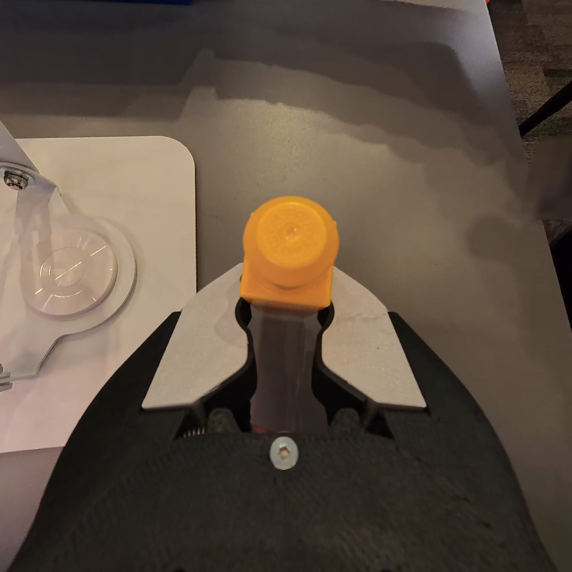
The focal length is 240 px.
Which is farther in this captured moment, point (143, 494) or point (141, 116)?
point (141, 116)

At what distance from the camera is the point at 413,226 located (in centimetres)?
20.1

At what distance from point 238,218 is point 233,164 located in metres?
0.048

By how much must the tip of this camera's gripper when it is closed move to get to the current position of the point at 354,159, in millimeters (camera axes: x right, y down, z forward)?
(60, -100, 66)

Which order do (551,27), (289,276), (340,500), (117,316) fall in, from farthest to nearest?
(551,27) > (117,316) > (289,276) > (340,500)

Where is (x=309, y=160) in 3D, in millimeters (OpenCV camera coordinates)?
(20, -108, 206)

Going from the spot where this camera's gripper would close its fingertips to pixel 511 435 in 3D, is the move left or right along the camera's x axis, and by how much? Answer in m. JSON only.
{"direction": "right", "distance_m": 0.164}

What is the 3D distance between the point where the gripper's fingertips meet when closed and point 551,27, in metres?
2.394

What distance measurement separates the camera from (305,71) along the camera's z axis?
0.223 meters

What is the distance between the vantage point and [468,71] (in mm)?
233

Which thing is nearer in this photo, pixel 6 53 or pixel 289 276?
pixel 289 276

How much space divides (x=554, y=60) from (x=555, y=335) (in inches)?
82.08

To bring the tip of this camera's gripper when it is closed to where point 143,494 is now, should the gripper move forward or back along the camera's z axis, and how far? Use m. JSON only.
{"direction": "back", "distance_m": 0.099}

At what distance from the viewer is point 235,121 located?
0.685ft

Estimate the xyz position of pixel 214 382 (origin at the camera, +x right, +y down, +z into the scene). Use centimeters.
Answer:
(-2.0, 2.7, 6.7)

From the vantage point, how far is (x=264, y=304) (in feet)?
0.324

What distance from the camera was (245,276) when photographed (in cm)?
8.1

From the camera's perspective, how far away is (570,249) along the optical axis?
25.0cm

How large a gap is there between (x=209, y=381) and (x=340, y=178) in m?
0.194

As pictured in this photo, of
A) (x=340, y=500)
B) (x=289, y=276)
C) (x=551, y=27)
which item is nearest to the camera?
(x=340, y=500)

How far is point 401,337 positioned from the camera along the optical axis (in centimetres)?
8.1

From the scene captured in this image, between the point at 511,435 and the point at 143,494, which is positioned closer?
the point at 143,494

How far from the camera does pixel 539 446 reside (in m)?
0.174

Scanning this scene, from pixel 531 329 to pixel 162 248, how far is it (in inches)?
11.62

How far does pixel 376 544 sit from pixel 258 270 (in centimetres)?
5.9

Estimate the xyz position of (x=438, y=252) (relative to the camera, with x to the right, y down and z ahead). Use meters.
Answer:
(0.125, -0.028, 0.198)

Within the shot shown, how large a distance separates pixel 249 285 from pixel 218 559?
0.060 meters
